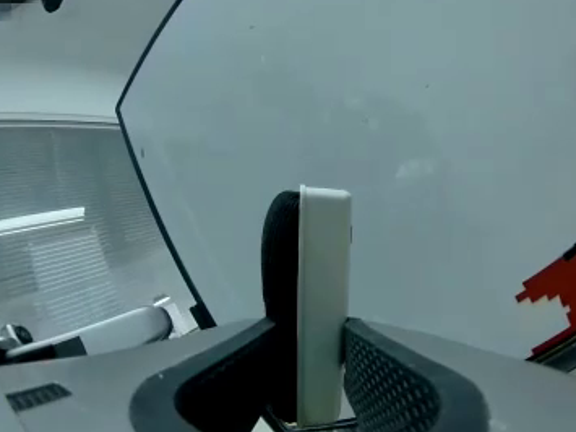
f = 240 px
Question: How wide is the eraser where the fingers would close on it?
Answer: Around 0.9 inches, I'd say.

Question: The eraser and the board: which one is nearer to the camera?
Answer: The eraser, by the look of it.

